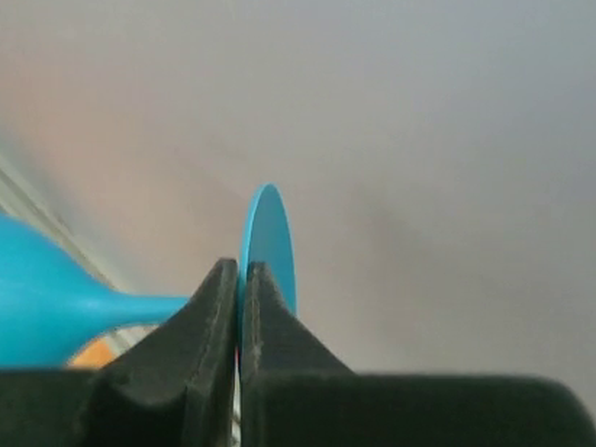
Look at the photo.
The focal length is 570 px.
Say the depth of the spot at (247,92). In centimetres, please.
30.9cm from the camera.
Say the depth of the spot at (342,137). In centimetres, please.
28.2cm from the camera.
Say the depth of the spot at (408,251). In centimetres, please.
29.9cm from the camera.
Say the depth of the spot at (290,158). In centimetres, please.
31.9cm from the camera.
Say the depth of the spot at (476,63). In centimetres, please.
21.3cm from the camera.
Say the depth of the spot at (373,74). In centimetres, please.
24.7cm from the camera.
